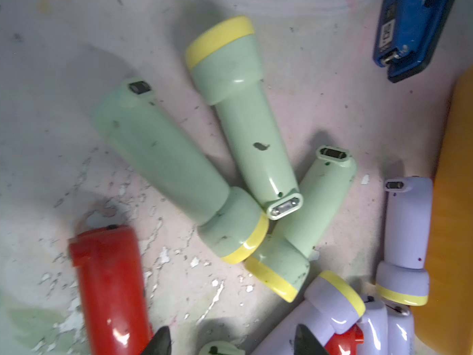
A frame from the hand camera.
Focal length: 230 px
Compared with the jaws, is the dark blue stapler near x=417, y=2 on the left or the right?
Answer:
right
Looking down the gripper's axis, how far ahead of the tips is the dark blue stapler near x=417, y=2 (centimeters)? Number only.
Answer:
18.3
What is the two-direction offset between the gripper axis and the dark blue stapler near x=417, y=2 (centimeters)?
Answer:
15.8 right and 14.0 up
